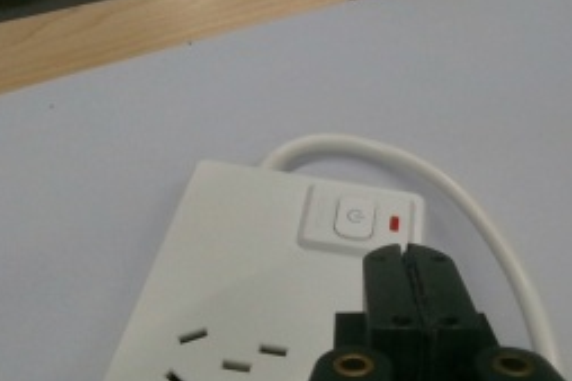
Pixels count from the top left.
Width-wise, the square switch button comes in at 1.2 cm.
Measured point to point, the small red light at column 395, row 224 and the white power strip at column 237, row 316 are 6.1 cm apart.
Between the white power strip and the small red light, the one more in the foreground is the white power strip.
